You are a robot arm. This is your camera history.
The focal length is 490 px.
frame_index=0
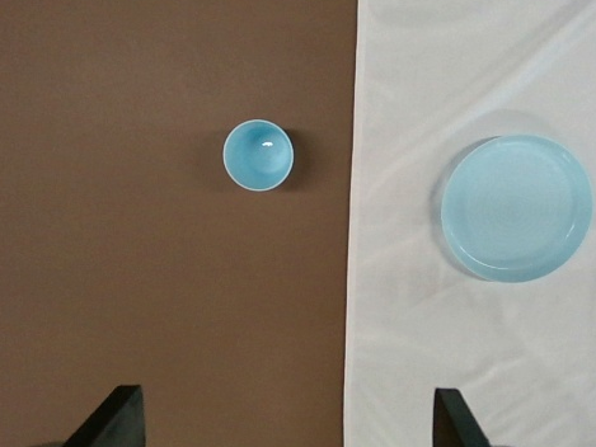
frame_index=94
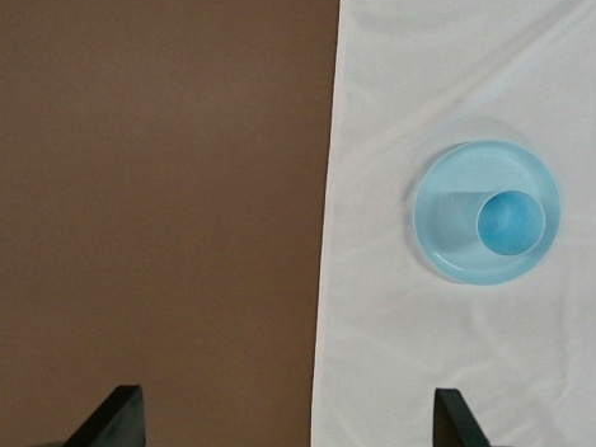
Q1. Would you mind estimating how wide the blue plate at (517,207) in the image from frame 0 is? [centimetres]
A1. The breadth of the blue plate at (517,207) in the image from frame 0 is about 19.0 cm.

